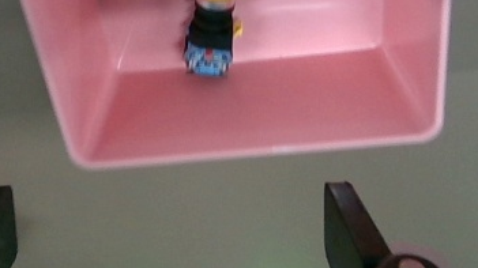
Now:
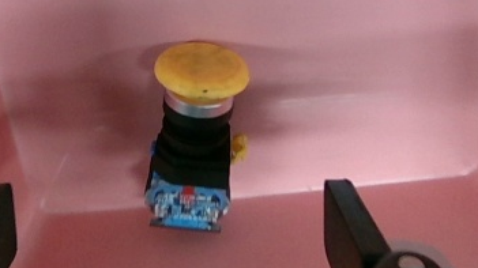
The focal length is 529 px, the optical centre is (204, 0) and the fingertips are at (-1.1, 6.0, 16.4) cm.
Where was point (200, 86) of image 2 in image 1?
out of view
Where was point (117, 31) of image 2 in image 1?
out of view
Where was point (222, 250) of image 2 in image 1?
[228, 87]
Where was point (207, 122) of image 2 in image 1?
[220, 13]
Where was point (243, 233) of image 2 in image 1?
[240, 79]
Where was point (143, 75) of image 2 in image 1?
out of view
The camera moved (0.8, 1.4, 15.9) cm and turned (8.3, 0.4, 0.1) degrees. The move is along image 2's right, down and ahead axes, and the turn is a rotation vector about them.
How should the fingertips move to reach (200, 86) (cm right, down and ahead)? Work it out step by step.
Match in image 1: out of view, so can't triangulate
Estimated depth ≈ 20.5 cm
Right of the camera = (x - centre x) · depth / focal length = (200 - 204) · 20.5 / 529 = -0.2 cm
Down from the camera = (y - centre y) · depth / focal length = (86 - 0) · 20.5 / 529 = 3.3 cm
Offset = (right, down, depth) - fingertips = (-0.2, 3.3, 20.5) - (-1.1, 6.0, 16.4) = (0.9, -2.7, 4.1) cm
Between the fingers? no
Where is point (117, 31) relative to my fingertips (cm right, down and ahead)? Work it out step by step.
Match in image 1: out of view, so can't triangulate
Estimated depth ≈ 23.2 cm
Right of the camera = (x - centre x) · depth / focal length = (117 - 204) · 23.2 / 529 = -3.8 cm
Down from the camera = (y - centre y) · depth / focal length = (31 - 0) · 23.2 / 529 = 1.4 cm
Offset = (right, down, depth) - fingertips = (-3.8, 1.4, 23.2) - (-1.1, 6.0, 16.4) = (-2.7, -4.6, 6.8) cm
Between the fingers? no
